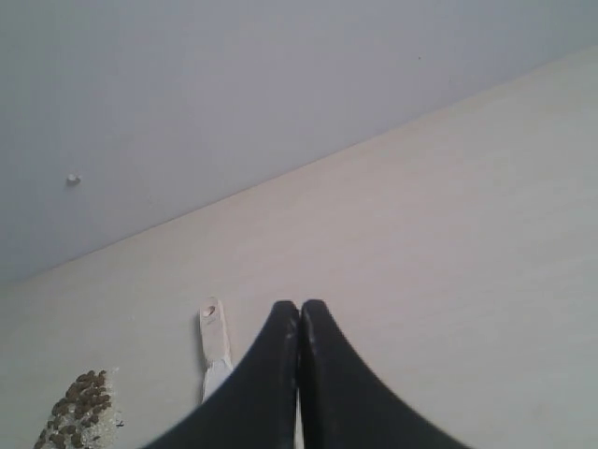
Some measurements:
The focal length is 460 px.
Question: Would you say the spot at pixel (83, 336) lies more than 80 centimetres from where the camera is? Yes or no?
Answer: no

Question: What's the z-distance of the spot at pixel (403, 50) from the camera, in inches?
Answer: ~24.1 inches

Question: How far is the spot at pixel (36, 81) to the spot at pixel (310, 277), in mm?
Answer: ~476 millimetres

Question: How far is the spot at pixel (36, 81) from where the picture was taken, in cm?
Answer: ~63.8 centimetres

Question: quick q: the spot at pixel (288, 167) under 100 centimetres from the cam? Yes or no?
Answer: yes

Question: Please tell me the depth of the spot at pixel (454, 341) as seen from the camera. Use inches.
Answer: ~13.2 inches

